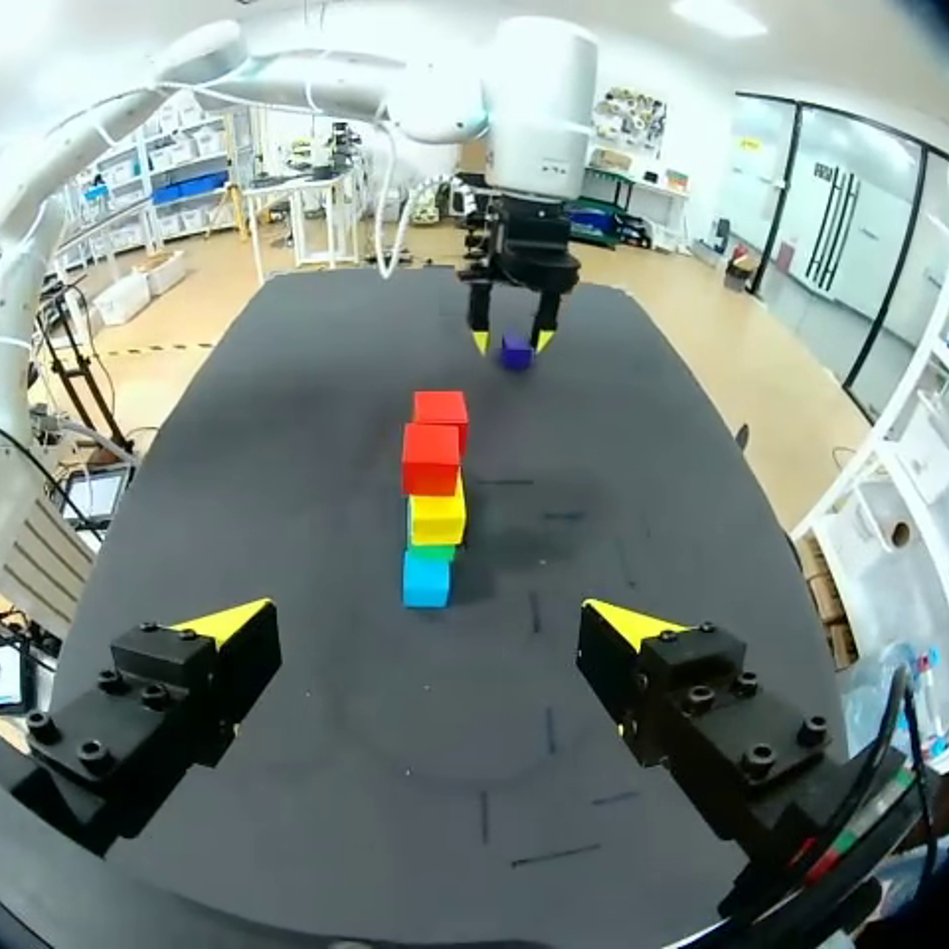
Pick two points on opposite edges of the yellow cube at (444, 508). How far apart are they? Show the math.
Actual span: about 3.1 cm
Edges: (410, 508), (465, 508)
Span in the image = 465 - 410 = 55 px
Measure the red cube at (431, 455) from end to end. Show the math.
Actual span: about 3.9 cm
Edges: (431, 426), (431, 495)
Span in the image = 495 - 426 = 69 px
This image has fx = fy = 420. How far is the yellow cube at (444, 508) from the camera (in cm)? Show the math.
Depth = focal length * actual span / span in the image = 420 * 3.1 / 55 = 23.7 cm
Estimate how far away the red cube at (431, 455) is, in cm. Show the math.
Depth = focal length * actual span / span in the image = 420 * 3.9 / 69 = 23.7 cm
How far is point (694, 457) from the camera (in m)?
0.405
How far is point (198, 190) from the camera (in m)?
2.982
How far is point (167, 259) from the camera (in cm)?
242.7
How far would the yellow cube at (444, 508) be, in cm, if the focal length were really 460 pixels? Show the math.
Depth = focal length * actual span / span in the image = 460 * 3.1 / 55 = 25.9 cm
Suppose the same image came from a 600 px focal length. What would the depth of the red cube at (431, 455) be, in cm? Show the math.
Depth = focal length * actual span / span in the image = 600 * 3.9 / 69 = 33.9 cm
